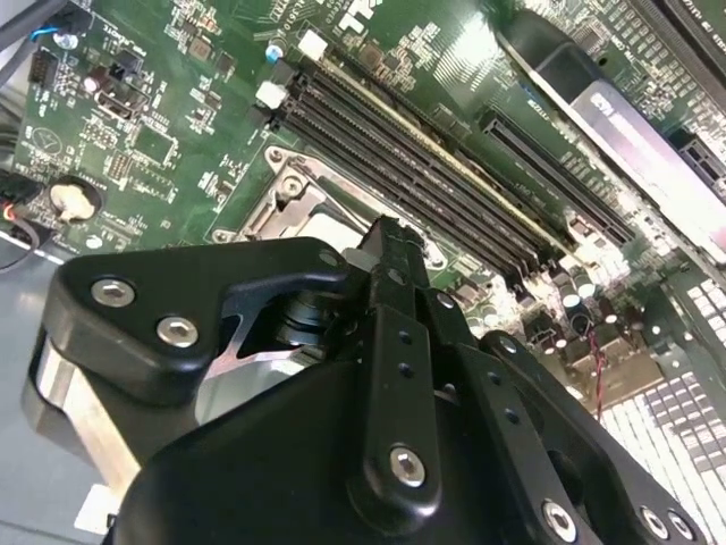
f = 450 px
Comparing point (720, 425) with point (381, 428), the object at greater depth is point (720, 425).
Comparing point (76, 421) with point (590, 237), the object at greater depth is point (590, 237).
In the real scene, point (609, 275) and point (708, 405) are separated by 71 millimetres, point to point.
